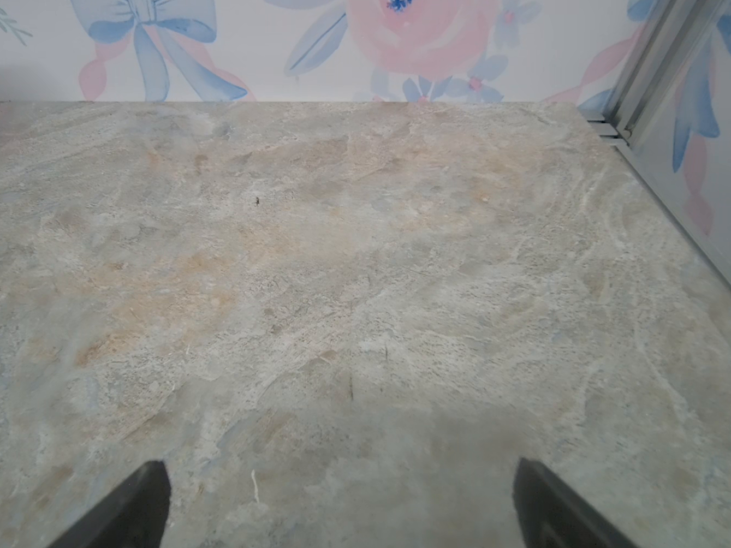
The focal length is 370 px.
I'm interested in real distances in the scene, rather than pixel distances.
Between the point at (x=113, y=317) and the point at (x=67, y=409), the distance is 52mm.
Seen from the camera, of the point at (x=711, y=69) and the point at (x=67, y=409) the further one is the point at (x=711, y=69).
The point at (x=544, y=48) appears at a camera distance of 390mm.
